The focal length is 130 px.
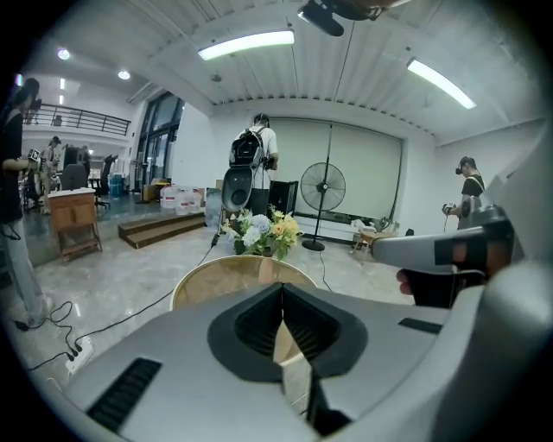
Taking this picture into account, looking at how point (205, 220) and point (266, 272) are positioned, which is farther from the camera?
point (205, 220)

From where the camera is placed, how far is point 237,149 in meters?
1.218

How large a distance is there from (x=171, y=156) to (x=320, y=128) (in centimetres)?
447.2

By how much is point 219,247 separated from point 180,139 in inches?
134.15

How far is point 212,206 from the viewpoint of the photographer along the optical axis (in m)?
2.332

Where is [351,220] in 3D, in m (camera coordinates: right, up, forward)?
(1.588, -0.005, 2.628)

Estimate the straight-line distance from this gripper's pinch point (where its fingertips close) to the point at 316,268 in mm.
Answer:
1581

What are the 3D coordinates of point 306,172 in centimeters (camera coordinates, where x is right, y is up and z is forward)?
(43.5, 74.9, 193.2)

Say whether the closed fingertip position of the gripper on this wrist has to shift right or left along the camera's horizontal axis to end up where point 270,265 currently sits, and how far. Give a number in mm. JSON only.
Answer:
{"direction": "left", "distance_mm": 43}

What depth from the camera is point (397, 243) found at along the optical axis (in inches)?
3.67

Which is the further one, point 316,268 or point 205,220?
point 205,220

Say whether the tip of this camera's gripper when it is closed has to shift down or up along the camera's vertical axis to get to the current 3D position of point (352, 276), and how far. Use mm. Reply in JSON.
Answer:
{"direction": "down", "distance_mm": 638}

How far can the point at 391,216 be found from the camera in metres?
2.435

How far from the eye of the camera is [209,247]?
1650 millimetres

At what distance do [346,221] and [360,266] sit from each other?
121.9cm

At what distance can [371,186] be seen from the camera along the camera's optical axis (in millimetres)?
2426

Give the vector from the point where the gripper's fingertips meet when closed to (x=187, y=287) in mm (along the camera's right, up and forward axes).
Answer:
(-386, -227, 338)

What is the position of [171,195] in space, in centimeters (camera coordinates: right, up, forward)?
(-223.4, 52.2, 226.4)

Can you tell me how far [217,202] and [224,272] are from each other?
195.1 centimetres

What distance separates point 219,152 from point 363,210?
11.397 ft

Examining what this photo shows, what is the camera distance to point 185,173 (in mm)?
2919

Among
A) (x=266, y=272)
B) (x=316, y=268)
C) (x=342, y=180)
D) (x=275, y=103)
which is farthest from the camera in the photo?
(x=275, y=103)

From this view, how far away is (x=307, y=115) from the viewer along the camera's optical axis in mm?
2214

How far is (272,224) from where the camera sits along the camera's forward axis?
461mm

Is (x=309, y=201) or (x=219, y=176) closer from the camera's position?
(x=309, y=201)

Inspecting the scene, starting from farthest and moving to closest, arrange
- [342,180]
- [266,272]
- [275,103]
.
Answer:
[275,103]
[342,180]
[266,272]

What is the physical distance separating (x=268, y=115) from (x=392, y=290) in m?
3.720
